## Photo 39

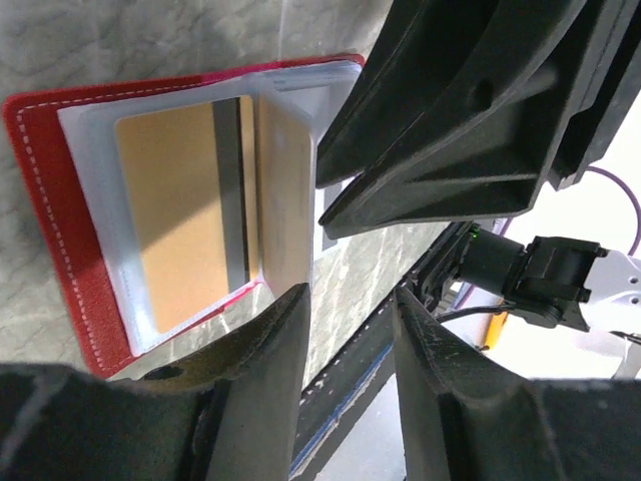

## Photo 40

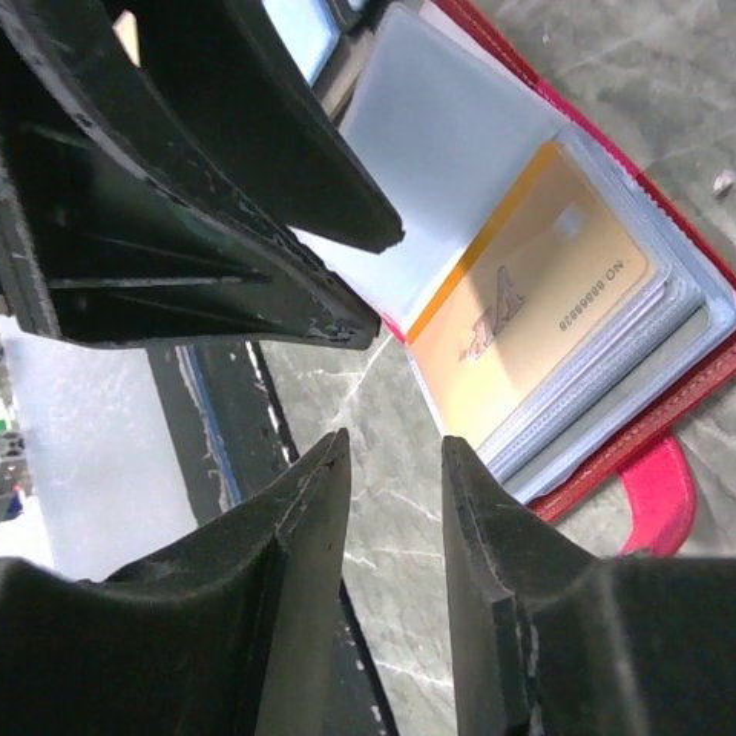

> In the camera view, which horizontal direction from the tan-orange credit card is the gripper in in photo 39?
Right
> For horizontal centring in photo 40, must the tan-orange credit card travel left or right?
Left
